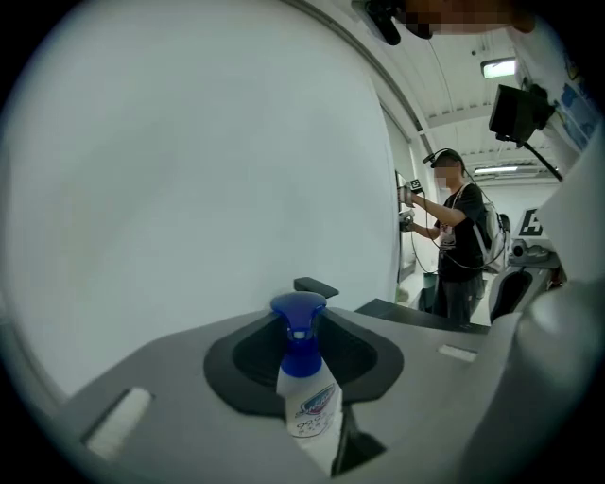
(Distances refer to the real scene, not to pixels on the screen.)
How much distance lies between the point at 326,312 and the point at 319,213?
30.4 cm

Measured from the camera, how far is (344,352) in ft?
0.23

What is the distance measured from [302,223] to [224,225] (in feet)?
0.57

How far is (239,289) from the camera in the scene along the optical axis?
257 mm

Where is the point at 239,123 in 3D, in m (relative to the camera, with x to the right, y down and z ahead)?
(-0.138, -0.255, 0.244)

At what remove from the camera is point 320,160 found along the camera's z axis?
1.232 ft

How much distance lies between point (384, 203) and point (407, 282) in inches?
55.41

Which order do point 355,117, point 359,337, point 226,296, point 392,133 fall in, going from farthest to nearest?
1. point 392,133
2. point 355,117
3. point 226,296
4. point 359,337

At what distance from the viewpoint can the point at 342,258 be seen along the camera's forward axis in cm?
42.7

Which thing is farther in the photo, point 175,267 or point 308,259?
point 308,259

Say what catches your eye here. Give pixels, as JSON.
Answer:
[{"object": "blue-capped bottle", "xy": [309, 401]}]

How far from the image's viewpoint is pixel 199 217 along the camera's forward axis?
21.7cm

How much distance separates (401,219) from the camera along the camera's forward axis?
2.310ft

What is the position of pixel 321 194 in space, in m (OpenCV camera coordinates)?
(0.051, -0.125, 0.376)

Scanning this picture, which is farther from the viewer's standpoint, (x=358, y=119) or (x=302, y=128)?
(x=358, y=119)

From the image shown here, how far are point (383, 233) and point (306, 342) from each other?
2.056ft

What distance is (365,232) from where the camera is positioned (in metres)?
0.50

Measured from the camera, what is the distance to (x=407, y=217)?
27.22 inches
